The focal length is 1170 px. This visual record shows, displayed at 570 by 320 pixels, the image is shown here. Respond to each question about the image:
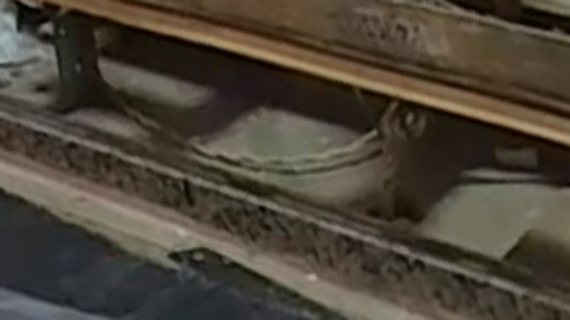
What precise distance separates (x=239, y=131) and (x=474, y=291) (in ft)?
0.681

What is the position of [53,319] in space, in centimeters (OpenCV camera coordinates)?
(-8.9, 6.1, 45.0)

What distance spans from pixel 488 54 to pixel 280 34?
3.69 inches

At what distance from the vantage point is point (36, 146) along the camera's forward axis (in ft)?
1.946

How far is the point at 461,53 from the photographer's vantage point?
17.85 inches

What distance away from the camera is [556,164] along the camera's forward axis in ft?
1.897

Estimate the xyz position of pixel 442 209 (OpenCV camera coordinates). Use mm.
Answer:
(77, 24, 577)

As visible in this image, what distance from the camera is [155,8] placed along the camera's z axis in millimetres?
526

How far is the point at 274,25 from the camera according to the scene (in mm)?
497

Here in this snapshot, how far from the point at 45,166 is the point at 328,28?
0.187 m

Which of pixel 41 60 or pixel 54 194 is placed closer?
pixel 54 194

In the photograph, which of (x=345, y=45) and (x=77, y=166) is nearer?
(x=345, y=45)

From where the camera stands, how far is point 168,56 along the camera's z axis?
715 mm

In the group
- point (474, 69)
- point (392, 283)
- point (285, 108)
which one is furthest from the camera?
point (285, 108)

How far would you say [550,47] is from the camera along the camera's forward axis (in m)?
0.432

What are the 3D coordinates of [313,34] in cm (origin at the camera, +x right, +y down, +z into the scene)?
(1.2, -5.2, 48.9)

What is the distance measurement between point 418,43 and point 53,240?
20.0cm

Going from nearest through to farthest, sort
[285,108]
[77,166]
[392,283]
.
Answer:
[392,283] → [77,166] → [285,108]

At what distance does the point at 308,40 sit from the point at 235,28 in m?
0.033

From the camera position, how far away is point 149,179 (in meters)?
0.560

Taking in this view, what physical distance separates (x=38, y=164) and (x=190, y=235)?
9.7 cm

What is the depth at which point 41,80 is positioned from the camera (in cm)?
68.9
